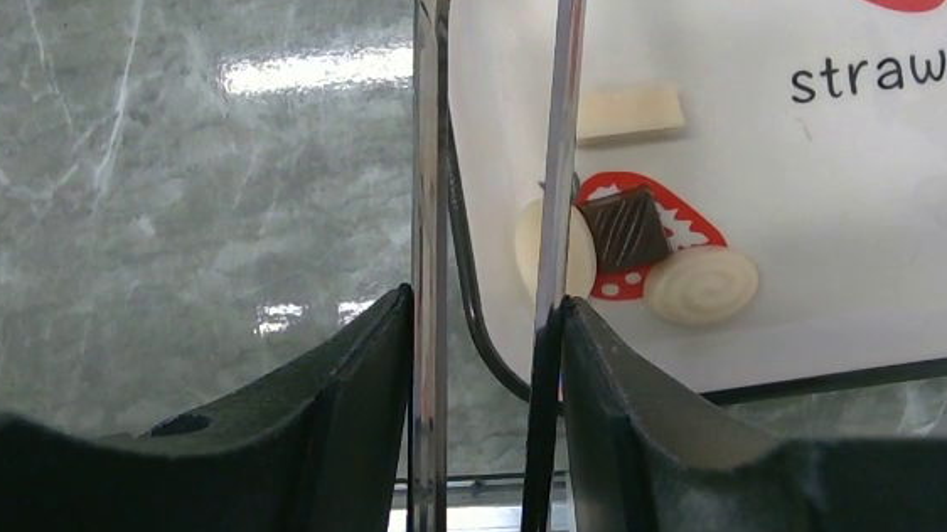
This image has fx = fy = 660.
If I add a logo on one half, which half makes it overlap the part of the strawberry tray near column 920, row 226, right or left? right
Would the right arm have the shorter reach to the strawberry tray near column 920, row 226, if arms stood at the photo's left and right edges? yes
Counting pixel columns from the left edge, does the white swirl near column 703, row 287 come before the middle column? no
